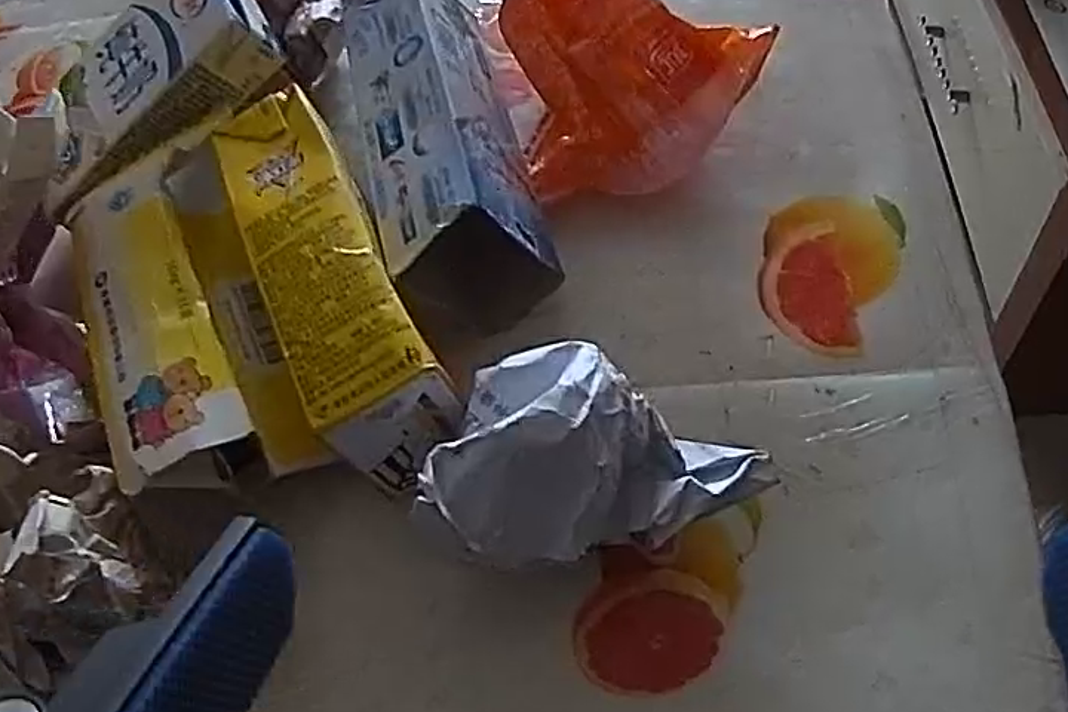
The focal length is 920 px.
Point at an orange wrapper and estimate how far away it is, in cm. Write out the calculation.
Pixel: (638, 86)
Edge pixels: (507, 45), (714, 140)
Span in pixels = √((714 - 507)² + (140 - 45)²) = 228 px
Physical span ≈ 8.5 cm
Depth = focal length · physical span / span in pixels = 920 · 8.5 / 228 = 34.3 cm
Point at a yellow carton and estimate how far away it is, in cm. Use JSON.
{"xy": [374, 387], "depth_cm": 22.1}
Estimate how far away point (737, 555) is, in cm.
25.5
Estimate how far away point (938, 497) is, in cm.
26.5
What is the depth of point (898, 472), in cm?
27.1
